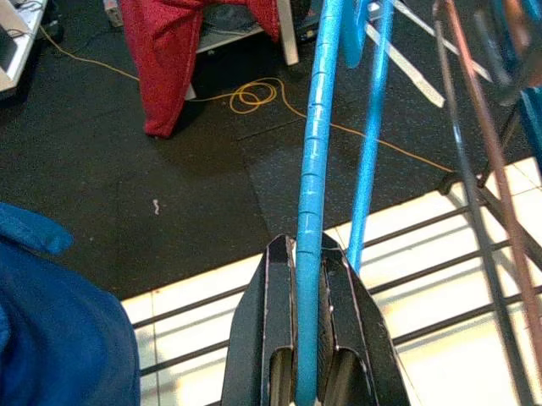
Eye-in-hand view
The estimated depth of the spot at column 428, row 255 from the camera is 87.4 centimetres.
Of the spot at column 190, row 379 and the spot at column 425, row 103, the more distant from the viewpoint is the spot at column 425, row 103.
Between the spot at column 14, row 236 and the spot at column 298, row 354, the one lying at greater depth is the spot at column 14, row 236.
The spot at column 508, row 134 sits 68.0 centimetres from the camera.
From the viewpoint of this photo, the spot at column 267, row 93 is 135.4 centimetres away.
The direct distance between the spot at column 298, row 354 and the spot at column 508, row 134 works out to 78.2 centimetres.
